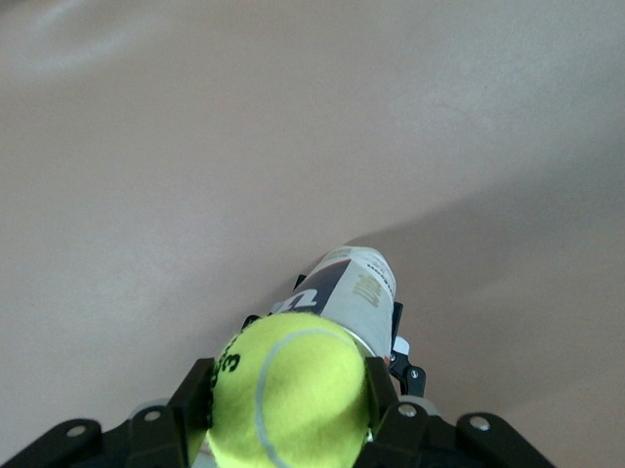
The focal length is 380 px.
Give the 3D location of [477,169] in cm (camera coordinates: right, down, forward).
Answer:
(14.9, -6.1, 34.5)

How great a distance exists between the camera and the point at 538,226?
13.57 inches

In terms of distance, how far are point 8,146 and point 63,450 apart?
424 mm

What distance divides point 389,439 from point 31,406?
0.507 metres

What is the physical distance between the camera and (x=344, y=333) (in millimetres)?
144

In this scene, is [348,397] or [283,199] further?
[283,199]

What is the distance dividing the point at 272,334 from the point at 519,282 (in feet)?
0.985

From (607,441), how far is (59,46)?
2.175 feet

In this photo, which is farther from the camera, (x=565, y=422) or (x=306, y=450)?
(x=565, y=422)

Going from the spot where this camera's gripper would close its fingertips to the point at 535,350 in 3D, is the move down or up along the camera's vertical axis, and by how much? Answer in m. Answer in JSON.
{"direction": "down", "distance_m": 0.050}

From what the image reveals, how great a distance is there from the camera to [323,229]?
0.369 metres

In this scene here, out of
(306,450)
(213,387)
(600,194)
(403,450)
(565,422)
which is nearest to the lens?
(403,450)

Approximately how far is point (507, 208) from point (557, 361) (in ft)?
0.510

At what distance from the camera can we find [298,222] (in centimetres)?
37.1

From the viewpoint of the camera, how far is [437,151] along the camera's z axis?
347 millimetres

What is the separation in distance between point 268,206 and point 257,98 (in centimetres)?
10.3

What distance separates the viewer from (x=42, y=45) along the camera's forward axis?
0.377m

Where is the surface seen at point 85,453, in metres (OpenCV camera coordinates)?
(-0.061, 0.058, 0.099)

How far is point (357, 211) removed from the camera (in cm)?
36.3

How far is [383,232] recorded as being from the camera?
14.26 inches

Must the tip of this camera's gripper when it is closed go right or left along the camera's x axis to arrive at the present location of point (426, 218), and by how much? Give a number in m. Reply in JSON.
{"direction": "right", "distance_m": 0.116}

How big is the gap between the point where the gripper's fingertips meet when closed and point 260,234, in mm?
226

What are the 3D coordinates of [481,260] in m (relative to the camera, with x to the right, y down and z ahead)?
(0.157, 0.024, 0.354)

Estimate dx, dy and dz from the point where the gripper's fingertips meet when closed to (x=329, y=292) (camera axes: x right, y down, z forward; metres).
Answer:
(0.019, -0.029, 0.036)

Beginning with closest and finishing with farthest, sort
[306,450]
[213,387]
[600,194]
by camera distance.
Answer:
1. [306,450]
2. [213,387]
3. [600,194]

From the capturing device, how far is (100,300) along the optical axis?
407mm

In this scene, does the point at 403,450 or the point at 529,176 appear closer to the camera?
the point at 403,450
